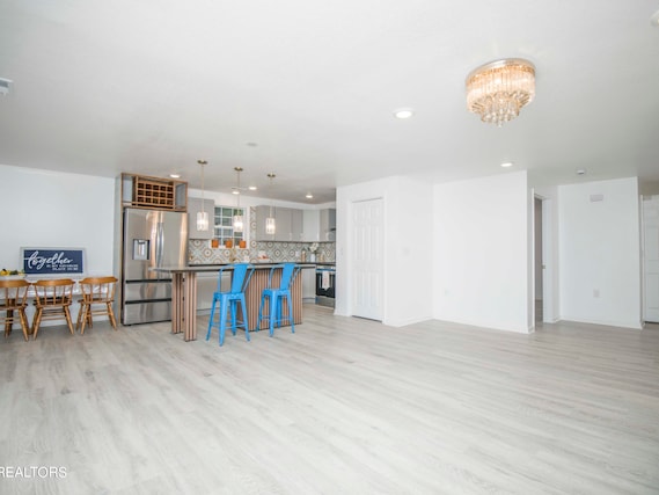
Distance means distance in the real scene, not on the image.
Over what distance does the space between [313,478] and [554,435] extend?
1.53 metres

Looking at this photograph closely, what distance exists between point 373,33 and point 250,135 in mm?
2003

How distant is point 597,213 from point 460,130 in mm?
3942

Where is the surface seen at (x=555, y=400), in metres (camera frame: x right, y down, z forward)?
(1.73, 1.17, 2.68)

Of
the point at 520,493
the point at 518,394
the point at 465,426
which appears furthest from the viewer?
the point at 518,394

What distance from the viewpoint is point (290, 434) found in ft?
7.19

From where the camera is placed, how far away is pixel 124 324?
212 inches

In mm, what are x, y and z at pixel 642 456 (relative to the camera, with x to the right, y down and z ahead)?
(1739, 1160, 1939)

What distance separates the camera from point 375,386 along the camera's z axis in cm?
298

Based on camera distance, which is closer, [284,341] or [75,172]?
[284,341]

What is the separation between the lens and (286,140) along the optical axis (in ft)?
12.5

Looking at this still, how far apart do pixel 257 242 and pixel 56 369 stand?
4900 mm

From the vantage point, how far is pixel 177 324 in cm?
499

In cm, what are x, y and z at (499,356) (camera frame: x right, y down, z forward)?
(187, 119, 384)

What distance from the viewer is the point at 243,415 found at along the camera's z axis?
8.00 ft

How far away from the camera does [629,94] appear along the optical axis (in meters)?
2.60

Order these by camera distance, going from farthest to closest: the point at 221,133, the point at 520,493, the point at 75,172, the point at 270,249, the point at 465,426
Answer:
the point at 270,249, the point at 75,172, the point at 221,133, the point at 465,426, the point at 520,493

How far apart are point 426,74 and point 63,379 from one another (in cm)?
385

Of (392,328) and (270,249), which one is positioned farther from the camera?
(270,249)

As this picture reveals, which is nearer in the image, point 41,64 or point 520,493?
point 520,493

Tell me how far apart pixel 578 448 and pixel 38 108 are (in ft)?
15.2

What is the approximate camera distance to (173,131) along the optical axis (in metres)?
3.53

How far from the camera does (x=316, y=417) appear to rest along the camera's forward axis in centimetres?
240
